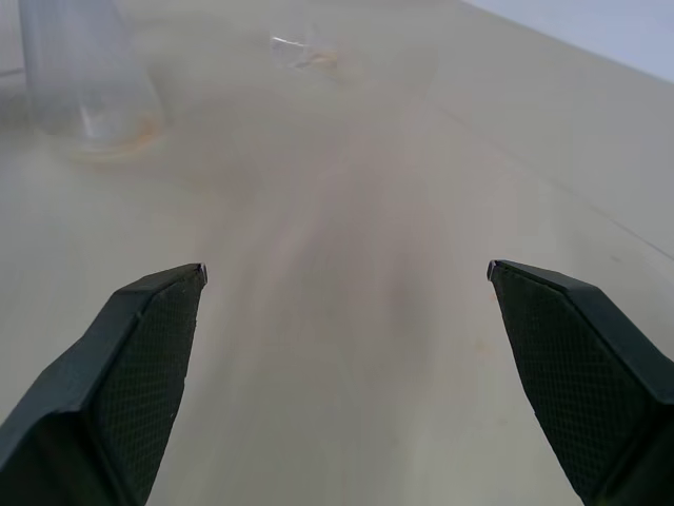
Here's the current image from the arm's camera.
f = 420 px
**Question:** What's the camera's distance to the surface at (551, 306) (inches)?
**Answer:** Somewhere near 3.0 inches.

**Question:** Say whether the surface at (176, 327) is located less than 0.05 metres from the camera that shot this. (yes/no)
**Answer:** no

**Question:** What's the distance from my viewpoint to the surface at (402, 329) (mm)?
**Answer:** Somewhere near 206 millimetres.

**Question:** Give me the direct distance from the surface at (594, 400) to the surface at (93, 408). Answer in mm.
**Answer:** Estimated: 74 millimetres.

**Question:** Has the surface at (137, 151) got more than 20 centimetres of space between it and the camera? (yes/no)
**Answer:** yes

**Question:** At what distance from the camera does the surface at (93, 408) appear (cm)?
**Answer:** About 5.6 centimetres from the camera.

